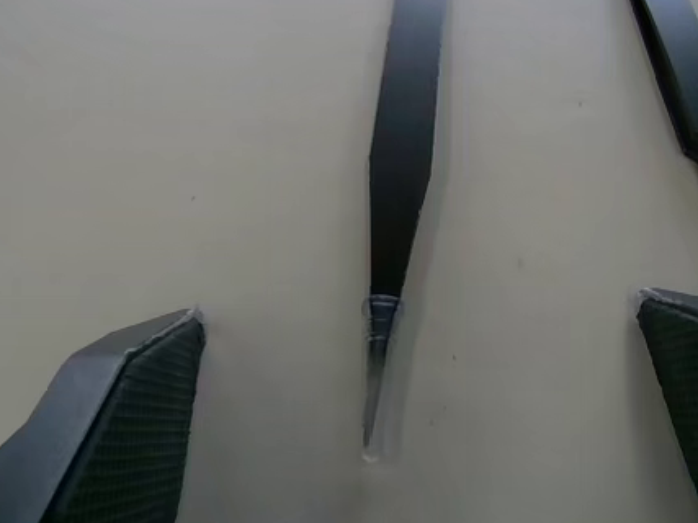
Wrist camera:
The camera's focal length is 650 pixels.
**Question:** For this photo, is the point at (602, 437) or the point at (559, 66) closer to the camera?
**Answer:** The point at (602, 437)

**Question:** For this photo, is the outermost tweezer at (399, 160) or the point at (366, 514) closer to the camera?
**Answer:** The point at (366, 514)

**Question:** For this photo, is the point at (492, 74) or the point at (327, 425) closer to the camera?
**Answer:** The point at (327, 425)

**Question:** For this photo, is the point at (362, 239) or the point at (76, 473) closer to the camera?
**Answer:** The point at (76, 473)

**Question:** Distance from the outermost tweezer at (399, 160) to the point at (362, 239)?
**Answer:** 1.6 cm

